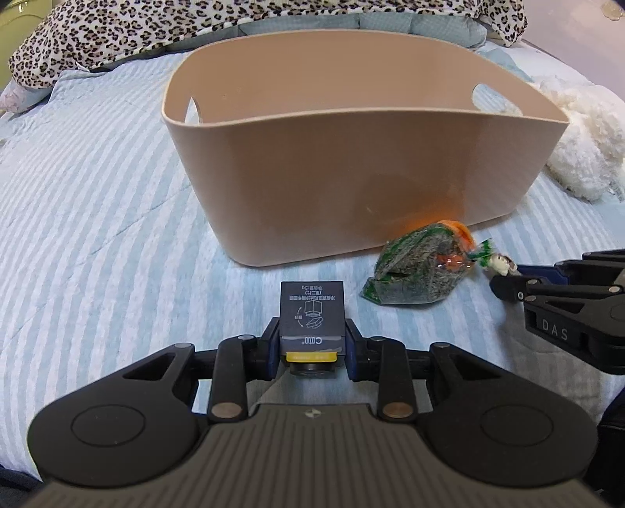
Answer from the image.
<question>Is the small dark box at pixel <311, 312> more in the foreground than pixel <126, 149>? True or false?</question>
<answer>True.</answer>
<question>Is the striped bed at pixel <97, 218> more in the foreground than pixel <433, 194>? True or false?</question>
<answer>False.</answer>
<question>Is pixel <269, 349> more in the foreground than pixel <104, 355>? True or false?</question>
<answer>True.</answer>
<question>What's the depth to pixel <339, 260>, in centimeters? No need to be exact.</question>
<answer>I'd estimate 20 centimeters.</answer>
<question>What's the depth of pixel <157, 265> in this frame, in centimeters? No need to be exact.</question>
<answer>Estimated at 19 centimeters.</answer>
